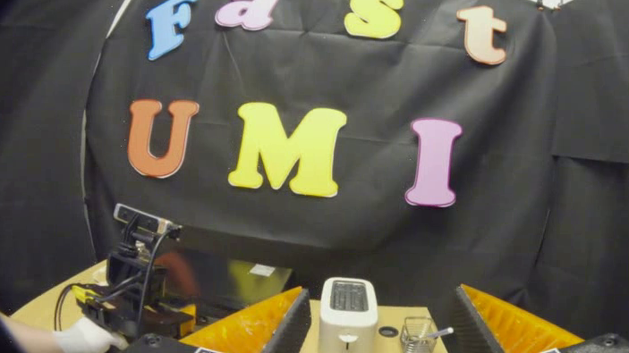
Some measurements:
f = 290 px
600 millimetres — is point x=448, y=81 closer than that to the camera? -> Nope.
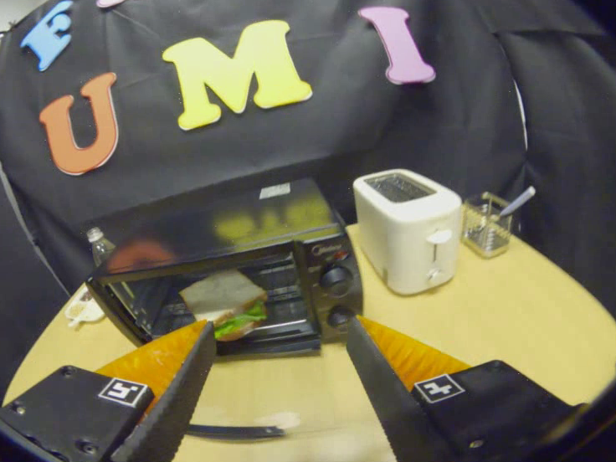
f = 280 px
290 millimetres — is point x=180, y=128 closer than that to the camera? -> Nope.
